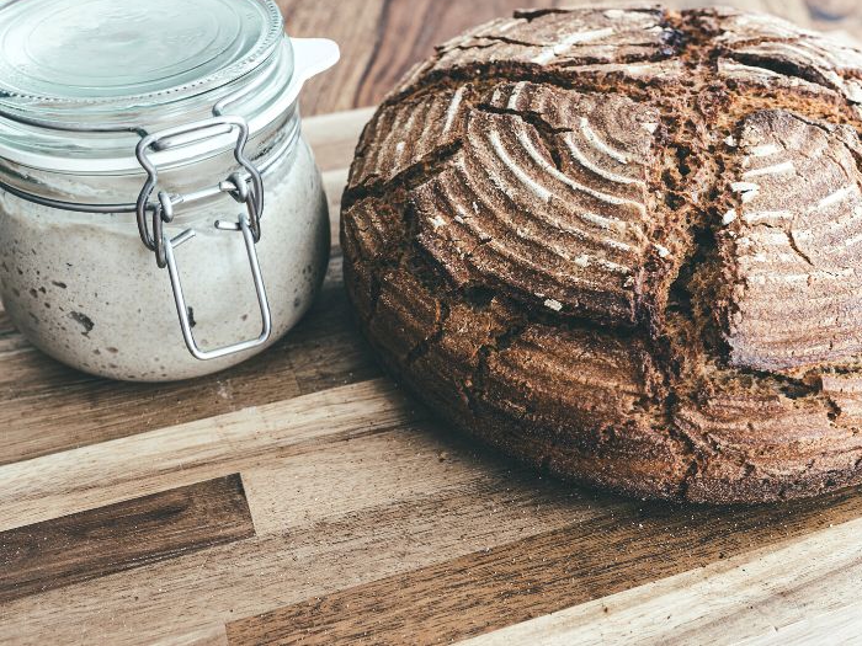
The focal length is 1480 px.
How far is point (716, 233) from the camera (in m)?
0.442
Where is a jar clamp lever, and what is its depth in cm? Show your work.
Location: (166, 214)
Opposite edges: (189, 123), (223, 354)
Span in the image = √((223 - 189)² + (354 - 123)²) = 233 px
Physical span ≈ 6.8 cm
Distance from the camera = focal length · physical span / span in the image = 1480 · 6.8 / 233 = 43.2 cm
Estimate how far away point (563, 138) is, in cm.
46.1
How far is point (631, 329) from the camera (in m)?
0.436
